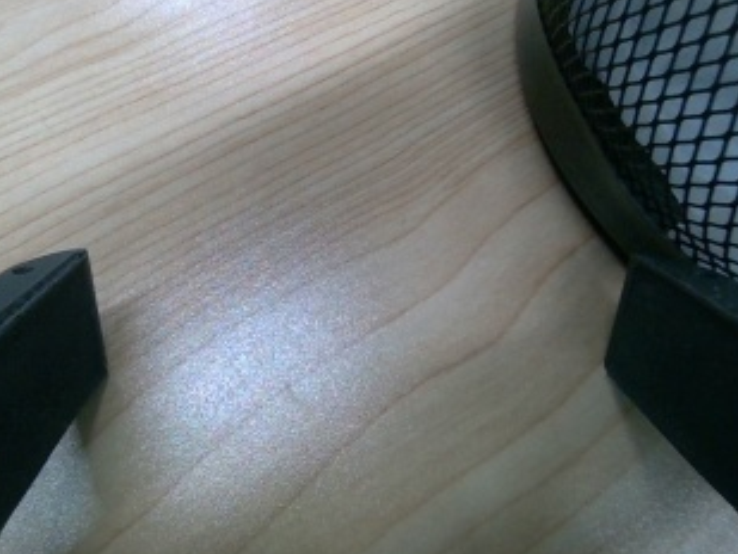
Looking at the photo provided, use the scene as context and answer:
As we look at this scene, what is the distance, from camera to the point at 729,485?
0.075 m

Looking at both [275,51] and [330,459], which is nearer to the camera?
[330,459]

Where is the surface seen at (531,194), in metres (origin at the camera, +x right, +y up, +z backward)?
(0.039, 0.020, -0.130)

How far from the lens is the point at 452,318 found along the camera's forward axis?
0.379 feet

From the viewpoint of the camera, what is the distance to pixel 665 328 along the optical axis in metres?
0.087

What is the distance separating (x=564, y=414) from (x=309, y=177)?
7.7cm

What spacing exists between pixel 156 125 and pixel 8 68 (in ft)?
0.147

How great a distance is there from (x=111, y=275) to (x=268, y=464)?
0.054 m

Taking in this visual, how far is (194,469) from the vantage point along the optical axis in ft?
0.322

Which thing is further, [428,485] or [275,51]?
[275,51]

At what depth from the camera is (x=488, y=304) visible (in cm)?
11.8

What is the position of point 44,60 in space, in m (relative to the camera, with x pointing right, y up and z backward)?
(-0.086, 0.057, -0.130)

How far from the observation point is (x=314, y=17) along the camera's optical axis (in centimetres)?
14.5

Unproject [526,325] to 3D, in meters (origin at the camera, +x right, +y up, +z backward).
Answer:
(0.034, -0.011, -0.117)

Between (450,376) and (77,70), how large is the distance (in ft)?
0.400

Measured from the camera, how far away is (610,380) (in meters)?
0.120

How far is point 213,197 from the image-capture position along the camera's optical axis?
0.120 metres

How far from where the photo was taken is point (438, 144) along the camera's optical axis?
5.24 inches

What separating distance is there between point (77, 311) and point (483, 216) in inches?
3.54
